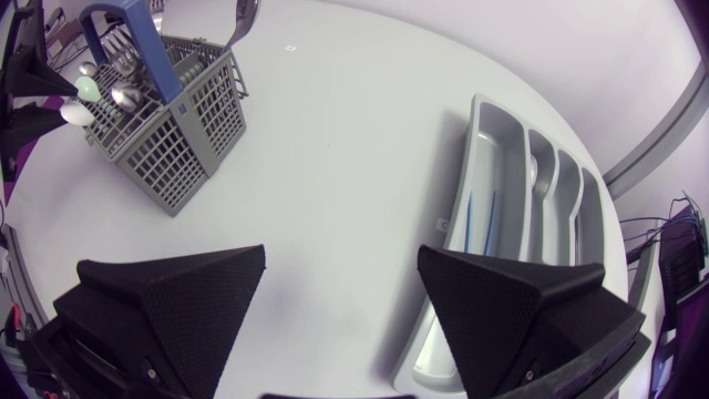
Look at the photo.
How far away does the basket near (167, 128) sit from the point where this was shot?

0.168 meters.

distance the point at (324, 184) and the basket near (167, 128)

0.168 meters.

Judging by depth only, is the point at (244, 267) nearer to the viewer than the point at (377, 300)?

Yes.

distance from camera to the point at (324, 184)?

0.270 meters.

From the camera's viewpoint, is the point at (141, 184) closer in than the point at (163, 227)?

Yes.

